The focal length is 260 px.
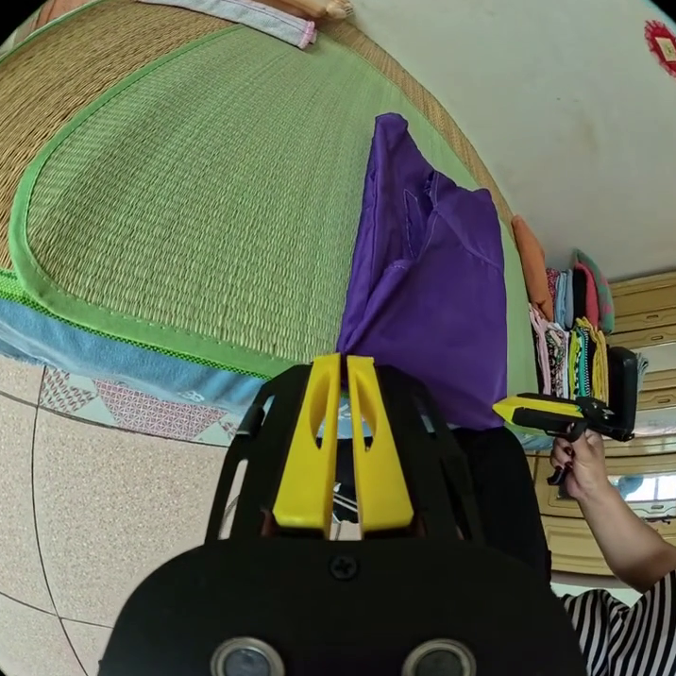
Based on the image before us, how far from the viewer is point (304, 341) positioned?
174 mm

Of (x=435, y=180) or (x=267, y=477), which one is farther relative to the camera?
(x=435, y=180)

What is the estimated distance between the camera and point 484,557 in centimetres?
4.0

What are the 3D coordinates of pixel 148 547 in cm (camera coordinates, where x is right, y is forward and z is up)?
(-45.0, 39.3, -47.1)

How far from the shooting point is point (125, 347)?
0.119 metres

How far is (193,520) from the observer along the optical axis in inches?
18.79

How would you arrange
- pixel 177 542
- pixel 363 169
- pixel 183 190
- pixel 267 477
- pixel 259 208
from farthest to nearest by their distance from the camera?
1. pixel 177 542
2. pixel 363 169
3. pixel 259 208
4. pixel 183 190
5. pixel 267 477

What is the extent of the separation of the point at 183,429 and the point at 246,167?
55.3 centimetres

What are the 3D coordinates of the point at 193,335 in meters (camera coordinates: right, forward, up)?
(-0.078, 0.131, 0.003)

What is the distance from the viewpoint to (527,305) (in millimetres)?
756

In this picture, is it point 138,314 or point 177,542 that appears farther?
point 177,542

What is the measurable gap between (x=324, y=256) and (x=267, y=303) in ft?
0.220

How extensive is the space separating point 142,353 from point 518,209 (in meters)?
1.293

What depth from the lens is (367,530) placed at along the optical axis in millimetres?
56

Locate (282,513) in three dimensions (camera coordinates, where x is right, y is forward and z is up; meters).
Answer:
(-0.015, 0.058, -0.044)

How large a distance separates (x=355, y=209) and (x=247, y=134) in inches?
4.84

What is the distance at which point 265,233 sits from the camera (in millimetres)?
175

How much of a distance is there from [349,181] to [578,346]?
887 millimetres

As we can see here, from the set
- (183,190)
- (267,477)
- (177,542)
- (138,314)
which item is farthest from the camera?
(177,542)

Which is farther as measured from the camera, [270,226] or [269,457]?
[270,226]

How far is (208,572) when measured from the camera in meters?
0.038

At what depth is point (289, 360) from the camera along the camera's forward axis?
0.538 feet

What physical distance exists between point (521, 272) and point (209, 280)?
38.89 inches
